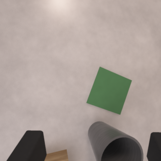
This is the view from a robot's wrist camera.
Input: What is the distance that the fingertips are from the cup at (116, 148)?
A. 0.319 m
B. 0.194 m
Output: B
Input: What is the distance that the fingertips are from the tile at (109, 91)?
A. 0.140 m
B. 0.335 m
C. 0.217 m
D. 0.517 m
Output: C
